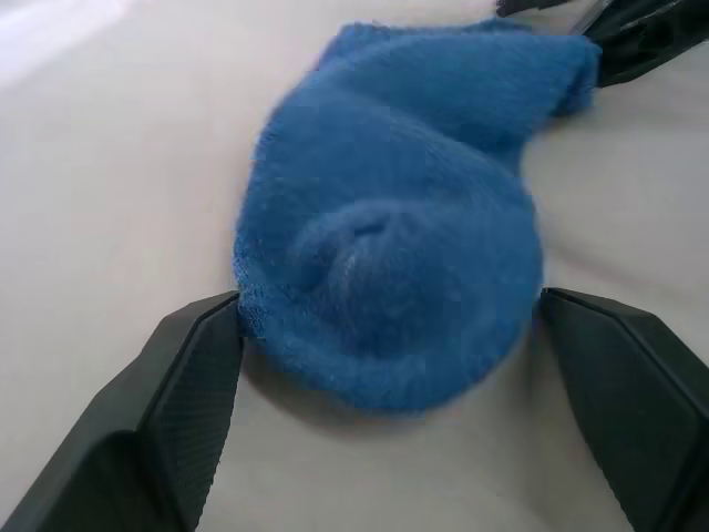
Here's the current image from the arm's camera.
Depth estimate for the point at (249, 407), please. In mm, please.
Roughly 94 millimetres from the viewpoint.

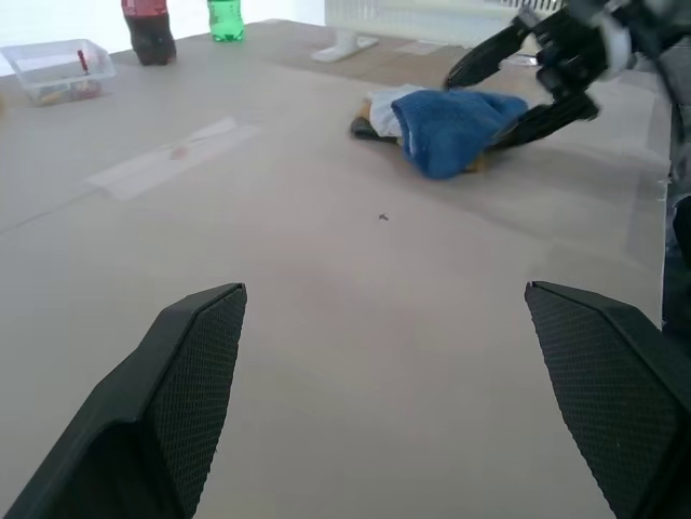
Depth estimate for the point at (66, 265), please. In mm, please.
Roughly 262 millimetres from the viewpoint.

